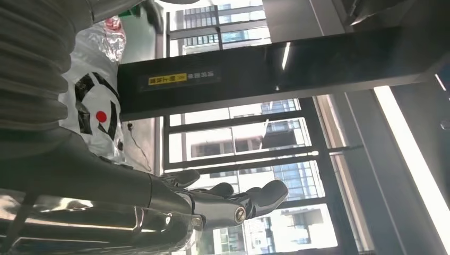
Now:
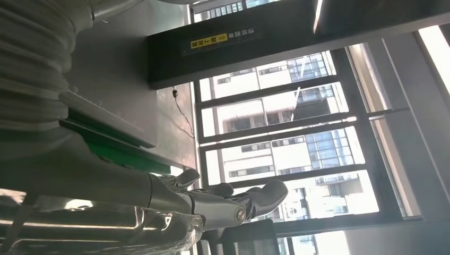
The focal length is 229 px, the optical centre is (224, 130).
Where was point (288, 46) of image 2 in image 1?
[246, 93]
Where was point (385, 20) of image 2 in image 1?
[335, 78]
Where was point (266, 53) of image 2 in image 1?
[224, 98]
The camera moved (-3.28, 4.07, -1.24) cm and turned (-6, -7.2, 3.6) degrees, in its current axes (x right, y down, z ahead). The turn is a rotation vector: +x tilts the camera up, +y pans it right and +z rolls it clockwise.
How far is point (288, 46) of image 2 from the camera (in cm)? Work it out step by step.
Same point in image 1: (246, 93)
Lens distortion: small
With the camera's turn undone = (246, 93) rotated by (6, 7.2, -3.6) degrees = (273, 65)
Parallax in y = 65 - 46 = 19 px
Pixels from centre = 65 - 130 = -65 px
Depth = (focal length · move down - pixels from centre · move ahead) / parallax = (229 · 4.07 - (-65) · (-1.24)) / 19 = (932.03 - 80.6) / 19 = 851.43 / 19 = 44.8 cm
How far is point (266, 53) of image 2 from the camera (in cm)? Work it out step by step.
Same point in image 1: (224, 98)
Lens distortion: small
With the camera's turn undone = (224, 98) rotated by (6, 7.2, -3.6) degrees = (250, 72)
Parallax in y = 72 - 53 = 19 px
Pixels from centre = 72 - 130 = -58 px
Depth = (focal length · move down - pixels from centre · move ahead) / parallax = (229 · 4.07 - (-58) · (-1.24)) / 19 = (932.03 - 71.92) / 19 = 860.11 / 19 = 45.3 cm
